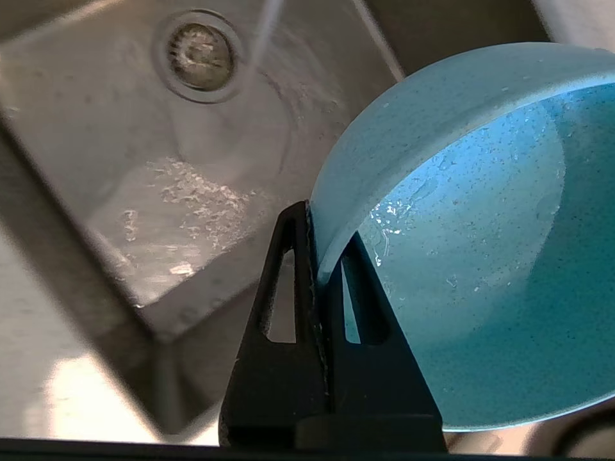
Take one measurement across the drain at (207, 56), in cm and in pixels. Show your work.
Real size ≈ 10.0 cm
Endpoints: (155, 48), (237, 62)
Size in pixels = √((237 − 155)² + (62 − 48)²) = 83 px
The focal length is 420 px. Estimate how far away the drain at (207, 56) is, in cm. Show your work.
Depth = focal length × real size / size in pixels = 420 × 10.0 / 83 = 50.6 cm
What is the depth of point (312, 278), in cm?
10.1
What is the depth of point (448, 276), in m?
0.17
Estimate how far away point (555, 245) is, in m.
0.16
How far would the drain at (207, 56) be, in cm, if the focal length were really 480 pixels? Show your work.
Depth = focal length × real size / size in pixels = 480 × 10.0 / 83 = 57.8 cm
